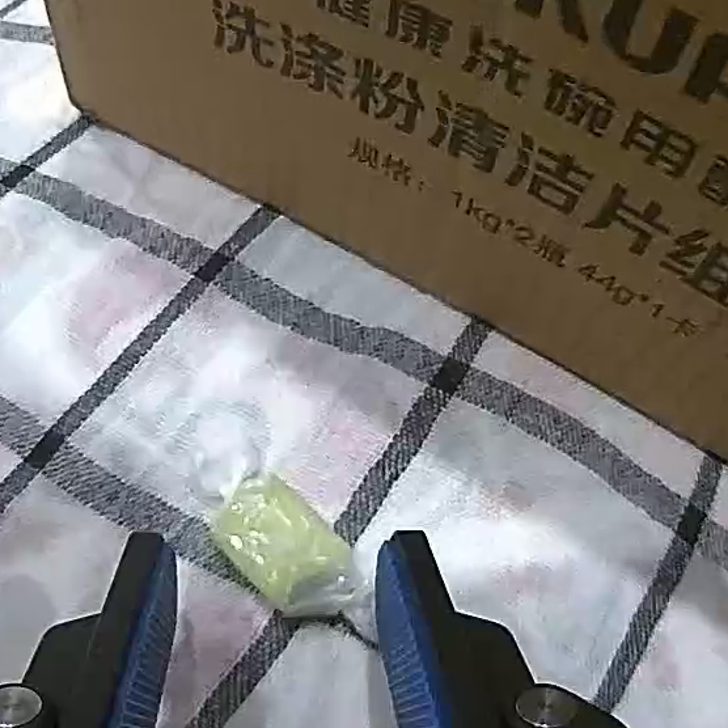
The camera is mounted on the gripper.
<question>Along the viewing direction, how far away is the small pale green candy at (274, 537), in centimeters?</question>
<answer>14.1cm</answer>
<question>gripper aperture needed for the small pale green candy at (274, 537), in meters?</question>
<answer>0.023m</answer>
